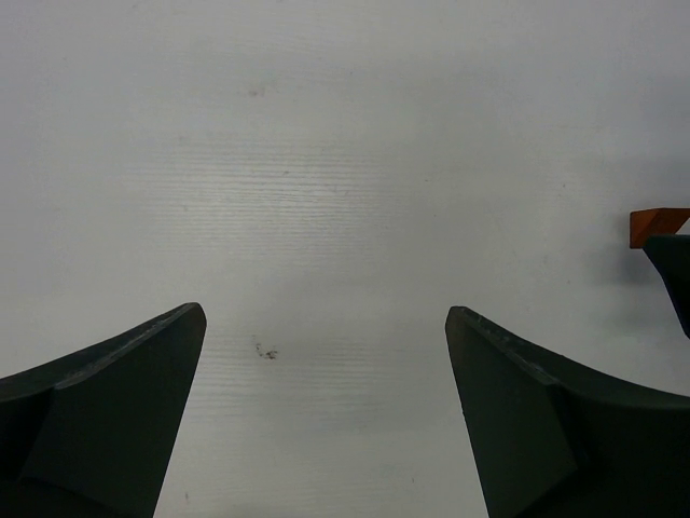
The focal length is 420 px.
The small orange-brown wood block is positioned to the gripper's right.
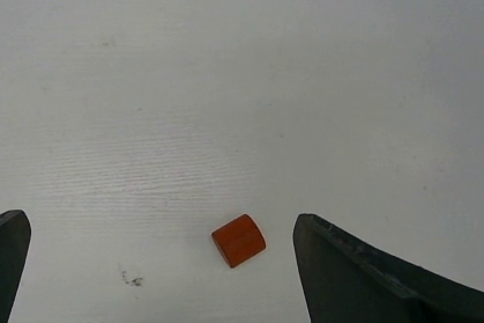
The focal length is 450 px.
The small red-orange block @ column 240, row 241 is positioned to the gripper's right.
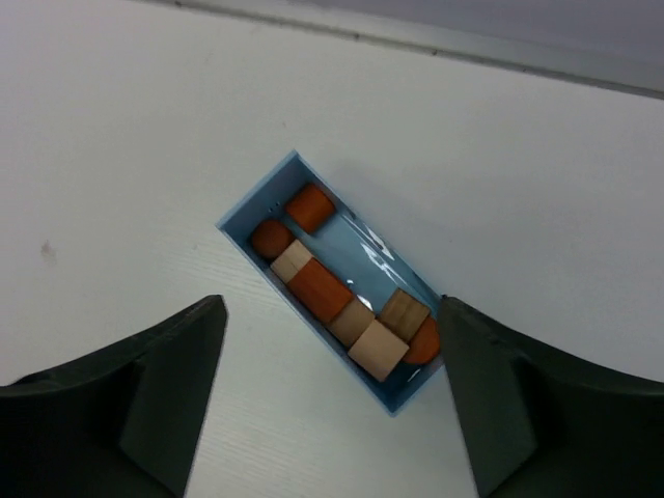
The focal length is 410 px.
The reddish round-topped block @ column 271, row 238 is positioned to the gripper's left.
